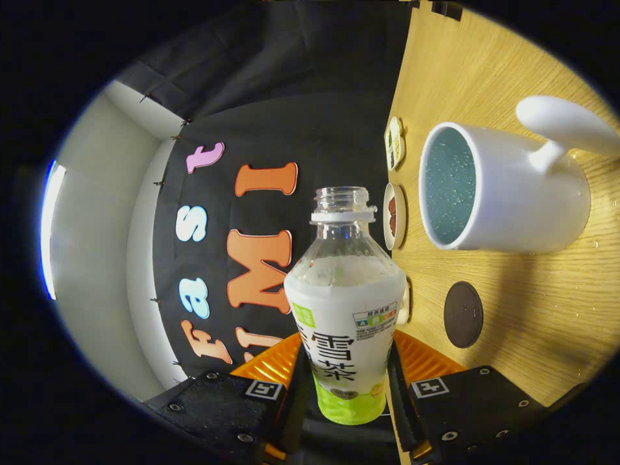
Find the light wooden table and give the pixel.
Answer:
(542,322)

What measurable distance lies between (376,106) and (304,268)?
42.59 inches

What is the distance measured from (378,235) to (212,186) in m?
0.825

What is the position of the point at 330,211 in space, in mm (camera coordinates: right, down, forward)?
(9, -11, 94)

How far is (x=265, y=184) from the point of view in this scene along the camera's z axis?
874 mm

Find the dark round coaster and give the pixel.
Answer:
[463,314]

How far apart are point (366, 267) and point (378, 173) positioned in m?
0.783

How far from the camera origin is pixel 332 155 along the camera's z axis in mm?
831

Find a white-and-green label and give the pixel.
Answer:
(346,322)

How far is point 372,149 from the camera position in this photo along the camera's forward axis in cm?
79.8

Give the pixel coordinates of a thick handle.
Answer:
(571, 123)

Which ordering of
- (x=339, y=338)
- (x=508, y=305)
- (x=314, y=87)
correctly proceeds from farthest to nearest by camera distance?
(x=314, y=87), (x=508, y=305), (x=339, y=338)

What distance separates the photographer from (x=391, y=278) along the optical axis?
8.4cm

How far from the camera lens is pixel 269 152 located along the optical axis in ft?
2.995

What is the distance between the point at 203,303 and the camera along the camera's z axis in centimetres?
87.8

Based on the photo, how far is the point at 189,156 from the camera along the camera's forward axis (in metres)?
1.095

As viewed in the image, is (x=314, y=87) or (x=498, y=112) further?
(x=314, y=87)

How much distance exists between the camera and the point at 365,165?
79.1cm

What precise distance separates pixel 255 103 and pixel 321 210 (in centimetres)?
134.0

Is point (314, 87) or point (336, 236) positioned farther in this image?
point (314, 87)

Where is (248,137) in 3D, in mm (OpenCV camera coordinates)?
(-338, -557, 970)
